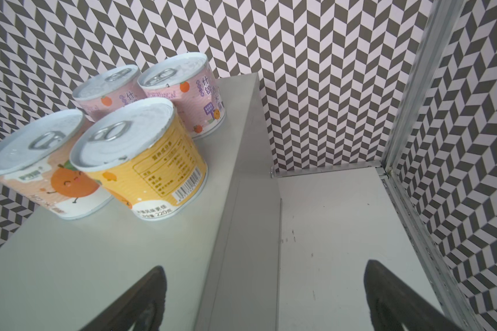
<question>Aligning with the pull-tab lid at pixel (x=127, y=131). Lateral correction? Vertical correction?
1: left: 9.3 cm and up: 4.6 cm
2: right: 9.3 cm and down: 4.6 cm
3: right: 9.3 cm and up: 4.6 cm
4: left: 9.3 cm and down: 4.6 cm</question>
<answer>1: left: 9.3 cm and up: 4.6 cm</answer>
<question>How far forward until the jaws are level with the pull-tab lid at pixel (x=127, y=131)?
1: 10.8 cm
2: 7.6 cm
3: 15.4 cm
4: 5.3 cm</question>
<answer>2: 7.6 cm</answer>
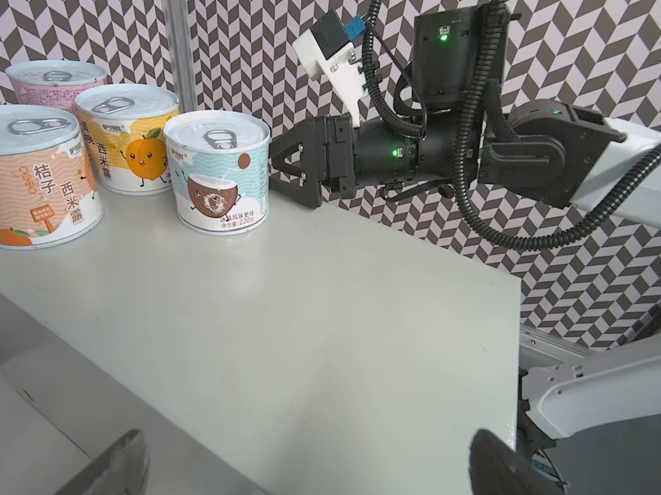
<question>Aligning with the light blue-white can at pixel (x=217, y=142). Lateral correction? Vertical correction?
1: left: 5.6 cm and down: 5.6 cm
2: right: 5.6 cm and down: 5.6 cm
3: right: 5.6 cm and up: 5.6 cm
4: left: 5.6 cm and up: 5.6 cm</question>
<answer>4: left: 5.6 cm and up: 5.6 cm</answer>
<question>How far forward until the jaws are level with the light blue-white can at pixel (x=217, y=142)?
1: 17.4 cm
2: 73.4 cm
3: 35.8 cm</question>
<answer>1: 17.4 cm</answer>
